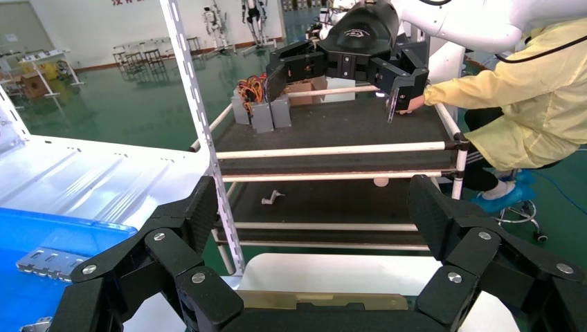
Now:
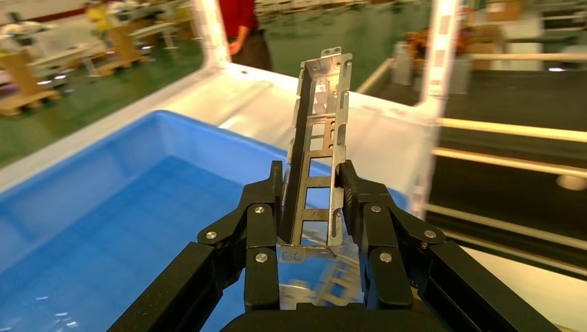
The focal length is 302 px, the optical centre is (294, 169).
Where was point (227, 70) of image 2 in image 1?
[30, 142]
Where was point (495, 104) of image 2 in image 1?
[312, 131]
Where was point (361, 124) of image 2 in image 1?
[153, 174]
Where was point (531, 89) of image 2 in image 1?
[338, 116]
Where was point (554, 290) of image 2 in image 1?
[336, 268]
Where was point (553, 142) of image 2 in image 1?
[345, 155]
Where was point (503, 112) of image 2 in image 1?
[317, 137]
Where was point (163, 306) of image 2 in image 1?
on the gripper
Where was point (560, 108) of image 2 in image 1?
[353, 129]
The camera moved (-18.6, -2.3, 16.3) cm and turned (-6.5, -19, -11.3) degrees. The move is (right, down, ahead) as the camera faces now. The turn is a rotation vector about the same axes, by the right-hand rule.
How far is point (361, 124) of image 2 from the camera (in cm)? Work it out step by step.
In image 1: (153, 174)
Lens distortion: small
Without the rotation = (153, 174) rotated by (6.5, 19, 11.3) degrees = (266, 124)
Shift in x = 266 - 361 = -95 px
Pixels from centre = 266 - 294 = -28 px
Depth = (focal length × move right - pixels from centre × move ahead) / shift = (302 × (-18.6) - (-28) × 16.3) / (-95) = (-5617.2 - (-456.4)) / (-95) = -5160.8 / (-95) = 54.3 cm
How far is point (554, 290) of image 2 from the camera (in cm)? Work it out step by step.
In image 1: (336, 268)
Lens distortion: small
Without the rotation = (336, 268) rotated by (6.5, 19, 11.3) degrees = (424, 256)
Shift in x = 424 - 554 = -130 px
Pixels from centre = 424 - 294 = 130 px
Depth = (focal length × move right - pixels from centre × move ahead) / shift = (302 × (-18.6) - 130 × 16.3) / (-130) = (-5617.2 - 2119) / (-130) = -7736.2 / (-130) = 59.5 cm
